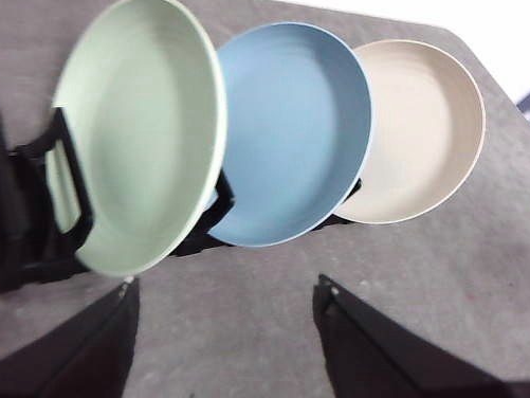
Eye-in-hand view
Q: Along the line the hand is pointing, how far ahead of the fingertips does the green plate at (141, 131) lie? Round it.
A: 25 centimetres
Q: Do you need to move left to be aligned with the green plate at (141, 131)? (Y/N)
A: Y
